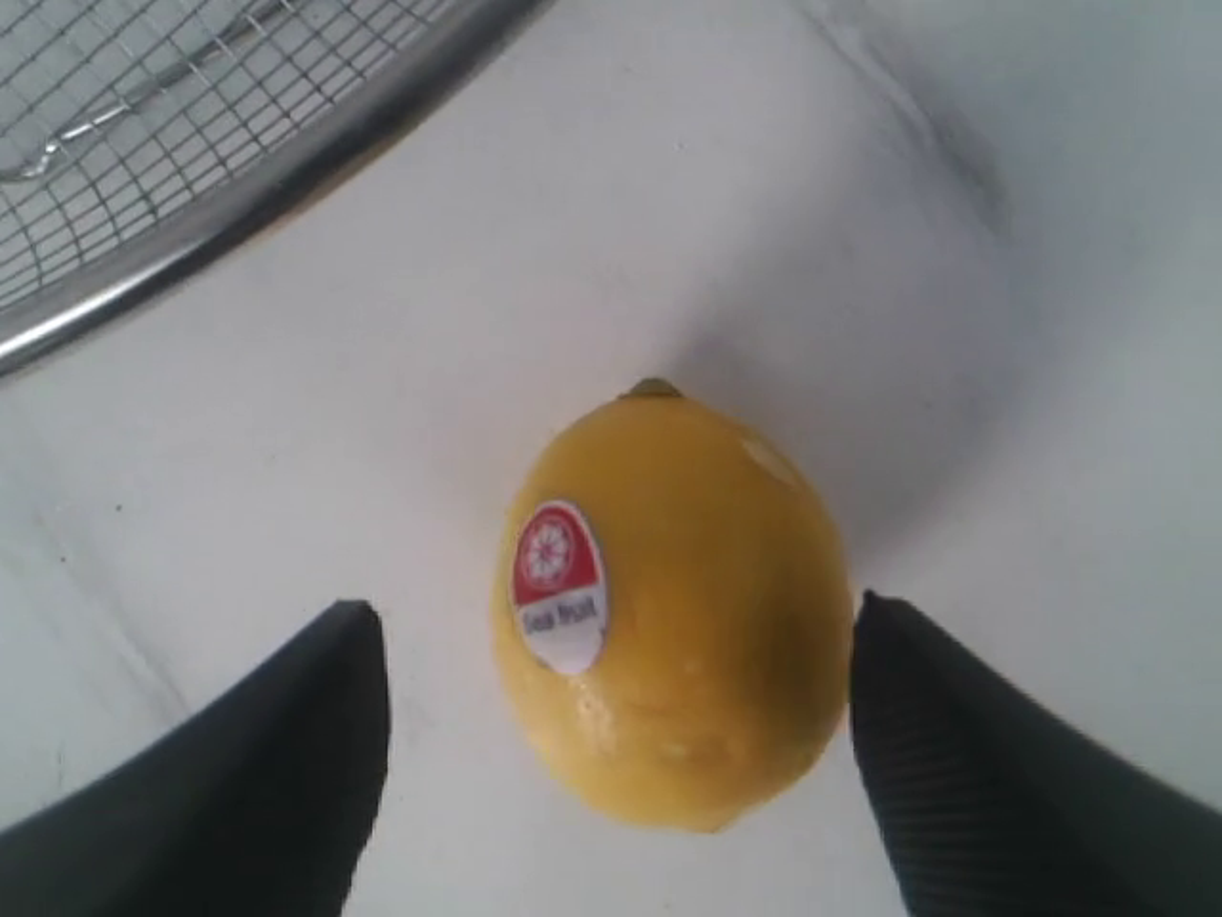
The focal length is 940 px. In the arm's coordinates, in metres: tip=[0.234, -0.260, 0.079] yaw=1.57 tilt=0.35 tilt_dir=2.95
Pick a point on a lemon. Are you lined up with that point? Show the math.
Lemon: pixel (673, 606)
Going straight down, the gripper lands at: (618, 660)
Offset right in the image ≈ 0.007 m
Offset up in the image ≈ 0.007 m
Image right, in the arm's axes = (cos(yaw), sin(yaw)) = (cos(1.57), sin(1.57)) = (0.001, 1.000)
Image up, in the arm's axes = (-sin(yaw), cos(yaw)) = (-1.000, 0.001)
Move = offset right × image right + offset up × image up = 0.007 × (0.001, 1.000) + 0.007 × (-1.000, 0.001) = (-0.007, 0.007) m
Target = tip + move = (0.234, -0.260) + (-0.007, 0.007) = (0.227, -0.253) m
Length of the move = √((-0.007)² + 0.007²) = 0.010 m
Lined up (within 0.02 m)? 0.010 < 0.02, so yes
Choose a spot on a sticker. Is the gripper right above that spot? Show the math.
Sticker: pixel (558, 591)
Going straight down, the gripper lands at: (618, 660)
Offset right in the image ≈ -0.008 m
Offset up in the image ≈ 0.008 m
Image right, in the arm's axes = (cos(yaw), sin(yaw)) = (cos(1.57), sin(1.57)) = (0.001, 1.000)
Image up, in the arm's axes = (-sin(yaw), cos(yaw)) = (-1.000, 0.001)
Move = offset right × image right + offset up × image up = -0.008 × (0.001, 1.000) + 0.008 × (-1.000, 0.001) = (-0.008, -0.008) m
Target = tip + move = (0.234, -0.260) + (-0.008, -0.008) = (0.226, -0.268) m
Length of the move = √((-0.008)² + (-0.008)²) = 0.011 m
Lined up (within 0.02 m)? 0.011 < 0.02, so yes
